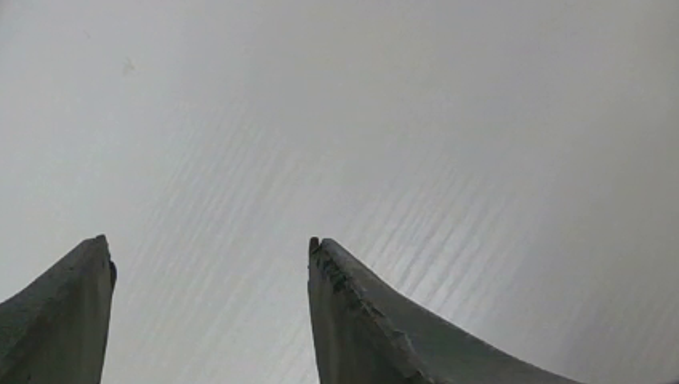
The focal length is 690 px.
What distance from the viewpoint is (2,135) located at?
35.9cm

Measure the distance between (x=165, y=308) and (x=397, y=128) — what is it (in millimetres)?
122

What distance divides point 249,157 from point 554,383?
8.61 inches

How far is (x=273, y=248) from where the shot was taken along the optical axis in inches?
10.73

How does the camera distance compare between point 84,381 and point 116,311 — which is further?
point 116,311

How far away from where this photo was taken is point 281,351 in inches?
10.31

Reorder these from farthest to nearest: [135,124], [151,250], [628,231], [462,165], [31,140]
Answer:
1. [31,140]
2. [135,124]
3. [151,250]
4. [462,165]
5. [628,231]

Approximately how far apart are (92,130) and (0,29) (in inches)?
4.48

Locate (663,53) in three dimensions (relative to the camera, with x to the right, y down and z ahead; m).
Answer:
(0.098, -0.043, 0.232)

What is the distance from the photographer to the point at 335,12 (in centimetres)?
28.5

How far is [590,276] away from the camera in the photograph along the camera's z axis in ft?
0.741

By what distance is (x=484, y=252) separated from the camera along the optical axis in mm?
240

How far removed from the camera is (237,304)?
274 mm

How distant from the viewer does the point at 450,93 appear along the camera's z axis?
0.257 meters

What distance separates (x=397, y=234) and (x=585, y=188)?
0.202ft

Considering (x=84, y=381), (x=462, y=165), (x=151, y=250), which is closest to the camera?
(x=84, y=381)

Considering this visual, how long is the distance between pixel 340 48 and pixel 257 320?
11.3 centimetres

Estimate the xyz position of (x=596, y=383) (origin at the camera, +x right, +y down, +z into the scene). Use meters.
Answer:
(0.073, 0.056, 0.219)

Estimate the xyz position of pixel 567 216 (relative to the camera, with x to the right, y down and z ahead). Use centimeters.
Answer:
(6.9, 0.8, 23.2)

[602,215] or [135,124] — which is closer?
[602,215]

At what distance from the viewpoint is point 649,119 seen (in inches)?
9.04

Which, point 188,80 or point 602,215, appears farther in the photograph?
point 188,80

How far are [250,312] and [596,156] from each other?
0.134 meters
